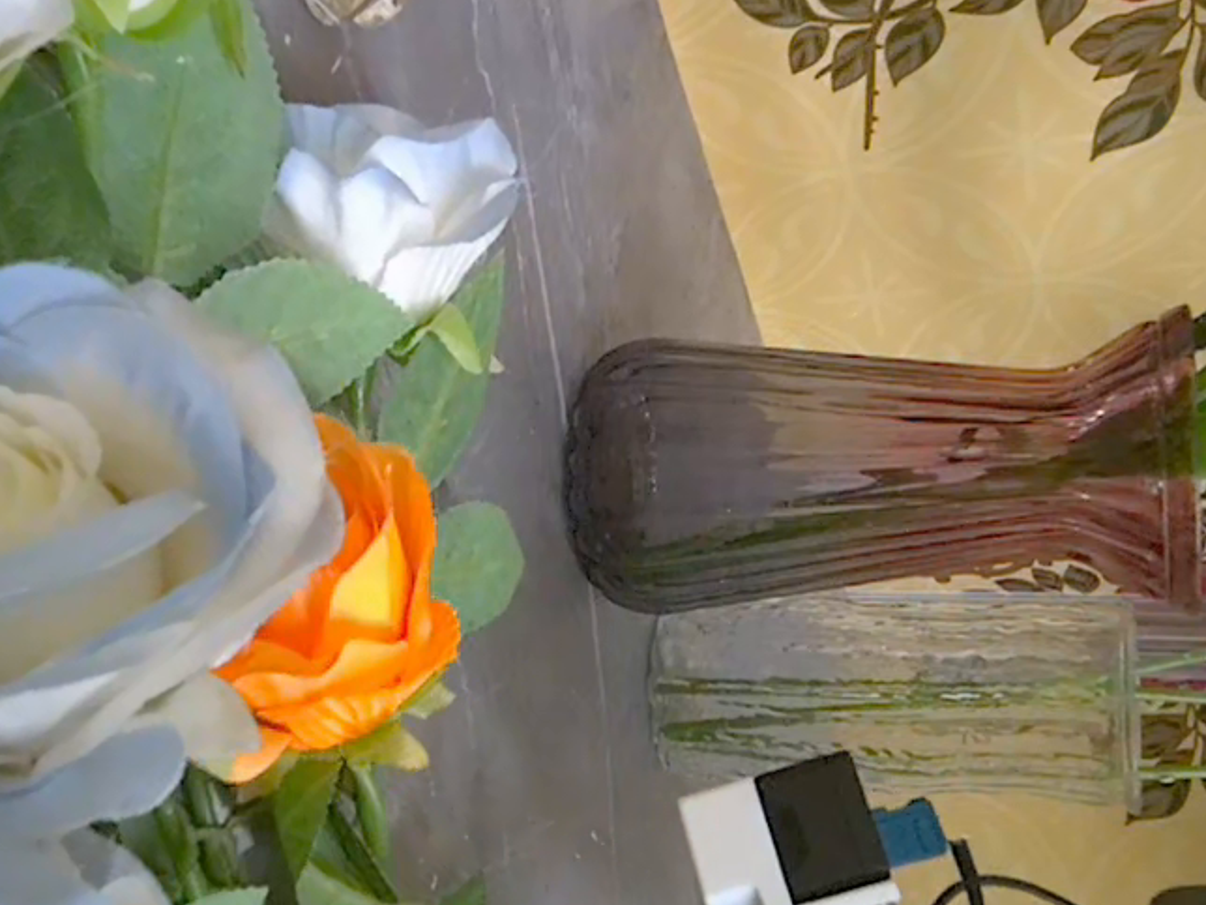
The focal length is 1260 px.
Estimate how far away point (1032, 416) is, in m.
0.426
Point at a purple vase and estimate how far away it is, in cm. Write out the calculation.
Position in the image: (757, 474)
Edges: (565, 485), (1194, 459)
Span in the image = sqrt((1194 - 565)**2 + (485 - 459)**2) = 630 px
Actual span ~ 21.3 cm
Distance = focal length * actual span / span in the image = 1260 * 21.3 / 630 = 42.6 cm
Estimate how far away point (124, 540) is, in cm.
15.8
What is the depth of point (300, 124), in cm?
28.1
